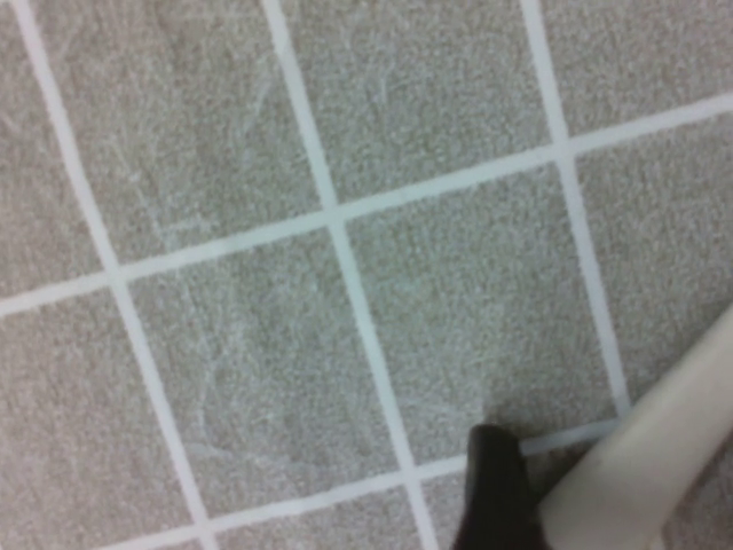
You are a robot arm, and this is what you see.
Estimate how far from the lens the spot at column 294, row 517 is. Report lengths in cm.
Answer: 13
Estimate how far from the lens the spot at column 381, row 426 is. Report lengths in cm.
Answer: 12
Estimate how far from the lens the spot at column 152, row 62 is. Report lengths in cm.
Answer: 11
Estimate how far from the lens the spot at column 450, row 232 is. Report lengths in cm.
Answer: 12
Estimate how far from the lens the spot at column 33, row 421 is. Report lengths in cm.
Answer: 12
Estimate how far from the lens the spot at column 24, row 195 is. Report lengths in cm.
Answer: 12
